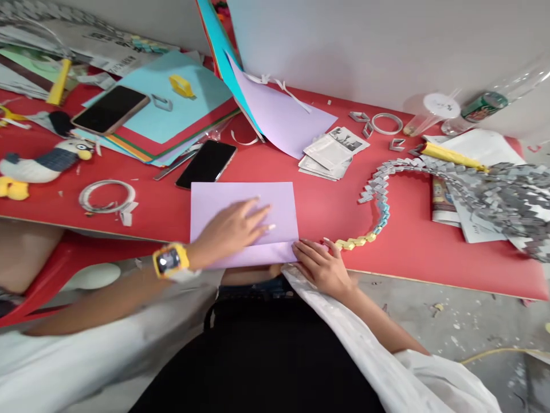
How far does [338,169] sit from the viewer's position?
0.416 metres

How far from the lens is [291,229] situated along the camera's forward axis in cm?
38.0

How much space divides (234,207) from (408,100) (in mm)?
571

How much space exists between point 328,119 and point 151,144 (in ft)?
1.405

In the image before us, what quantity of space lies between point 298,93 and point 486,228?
67.0cm

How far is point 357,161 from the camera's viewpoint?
1.385ft

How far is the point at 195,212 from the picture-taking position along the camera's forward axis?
1.278 feet

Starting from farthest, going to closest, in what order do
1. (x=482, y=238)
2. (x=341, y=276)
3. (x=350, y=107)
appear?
(x=350, y=107)
(x=482, y=238)
(x=341, y=276)

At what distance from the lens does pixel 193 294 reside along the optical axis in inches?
17.53

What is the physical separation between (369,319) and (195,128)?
2.052 feet

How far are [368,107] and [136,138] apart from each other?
0.592 meters

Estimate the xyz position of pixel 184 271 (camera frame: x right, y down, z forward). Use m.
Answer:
(-0.111, 0.109, 0.243)

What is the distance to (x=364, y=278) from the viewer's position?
93.8 centimetres

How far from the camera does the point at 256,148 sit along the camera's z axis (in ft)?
1.454

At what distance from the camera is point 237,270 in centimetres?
47.0

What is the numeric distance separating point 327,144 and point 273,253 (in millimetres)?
362

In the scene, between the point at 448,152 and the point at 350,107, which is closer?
the point at 448,152

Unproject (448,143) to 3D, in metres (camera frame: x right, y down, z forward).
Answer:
(0.460, -0.222, 0.419)

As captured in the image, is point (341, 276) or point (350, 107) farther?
point (350, 107)

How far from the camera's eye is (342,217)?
393 millimetres

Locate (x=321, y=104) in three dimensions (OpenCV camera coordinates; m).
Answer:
(0.129, -0.374, 0.488)

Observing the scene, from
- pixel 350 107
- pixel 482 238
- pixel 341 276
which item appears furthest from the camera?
pixel 350 107

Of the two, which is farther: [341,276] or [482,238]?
[482,238]
